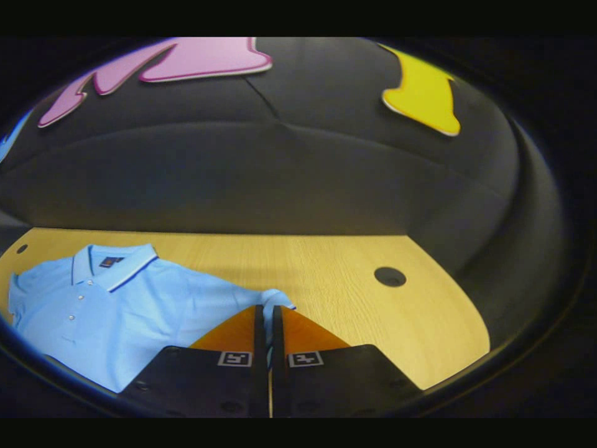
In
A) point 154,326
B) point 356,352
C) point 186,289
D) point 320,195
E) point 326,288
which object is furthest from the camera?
point 320,195

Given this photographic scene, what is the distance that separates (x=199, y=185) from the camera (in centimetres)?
24.7

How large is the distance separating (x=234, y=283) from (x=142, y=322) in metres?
0.135

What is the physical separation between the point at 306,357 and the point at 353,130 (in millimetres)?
279

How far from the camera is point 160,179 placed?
218 millimetres

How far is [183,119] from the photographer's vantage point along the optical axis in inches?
6.50

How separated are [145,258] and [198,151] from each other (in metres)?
0.189

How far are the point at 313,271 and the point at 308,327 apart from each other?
0.538ft

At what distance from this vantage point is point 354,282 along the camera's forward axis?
252 millimetres

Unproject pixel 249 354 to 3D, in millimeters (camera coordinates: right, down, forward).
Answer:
(-19, 66, 62)

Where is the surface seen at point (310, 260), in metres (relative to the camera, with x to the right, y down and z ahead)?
(0.020, 0.063, 0.289)

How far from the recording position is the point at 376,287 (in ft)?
0.805

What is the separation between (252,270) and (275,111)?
245 millimetres

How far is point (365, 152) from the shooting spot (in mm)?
252

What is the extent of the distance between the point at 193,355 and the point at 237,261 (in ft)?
0.704

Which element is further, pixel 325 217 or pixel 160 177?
pixel 325 217

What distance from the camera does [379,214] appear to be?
1.157ft

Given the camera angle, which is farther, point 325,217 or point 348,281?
point 325,217

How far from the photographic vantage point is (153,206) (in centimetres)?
24.8

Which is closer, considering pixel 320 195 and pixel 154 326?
pixel 154 326

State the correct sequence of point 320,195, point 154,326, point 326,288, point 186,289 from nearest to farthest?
point 154,326
point 186,289
point 326,288
point 320,195

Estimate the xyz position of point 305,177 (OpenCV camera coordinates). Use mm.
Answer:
(12, -78, 273)

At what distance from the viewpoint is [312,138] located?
22.8cm
